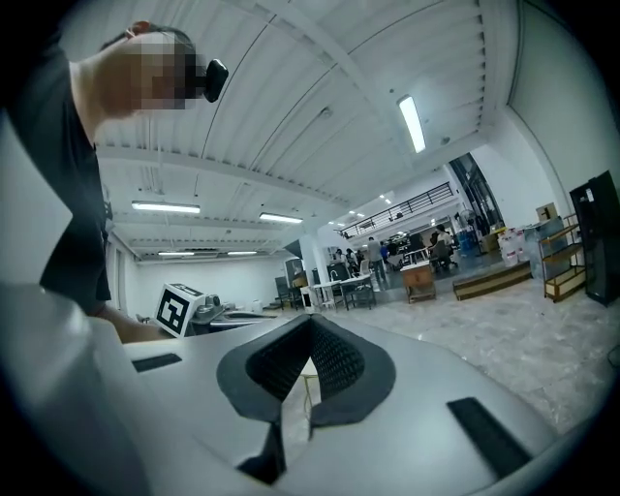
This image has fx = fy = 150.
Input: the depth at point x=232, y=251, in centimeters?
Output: 482.4 cm
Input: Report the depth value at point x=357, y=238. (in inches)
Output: 192.3 in
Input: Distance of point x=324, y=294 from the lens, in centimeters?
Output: 440.5 cm
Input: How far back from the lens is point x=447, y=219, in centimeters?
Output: 437.3 cm
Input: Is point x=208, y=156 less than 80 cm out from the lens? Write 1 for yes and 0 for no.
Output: 0
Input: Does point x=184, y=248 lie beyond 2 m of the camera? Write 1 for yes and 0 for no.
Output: 1
